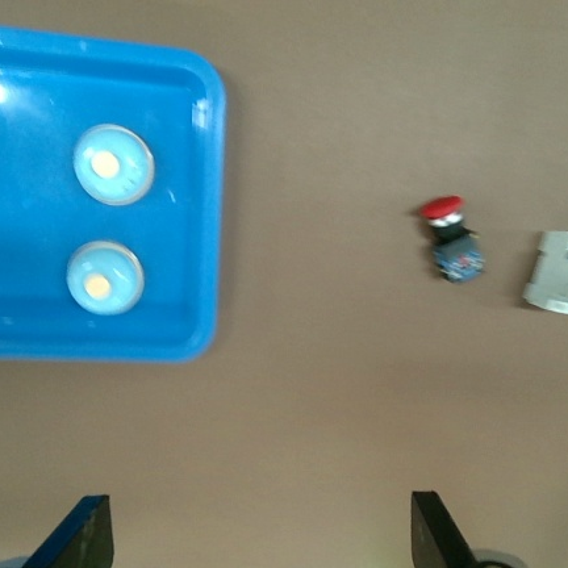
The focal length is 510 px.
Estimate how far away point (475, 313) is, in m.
0.533
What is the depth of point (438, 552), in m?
0.119
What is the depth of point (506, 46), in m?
0.463
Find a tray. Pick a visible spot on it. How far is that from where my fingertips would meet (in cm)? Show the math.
Where the fingertips would meet: pixel (261, 502), depth ≈ 16.4 cm
Tray: pixel (0, 101), depth ≈ 41.6 cm
Forward = object depth − fingertip depth = 41.6 − 16.4 = 25.2 cm
Right of the fingertips ≈ -23.2 cm
Down from the fingertips ≈ -23.8 cm
Straight-line distance = √(forward² + right² + down²) = √(25.2² + (-23.2)² + (-23.8)²) = 41.7 cm
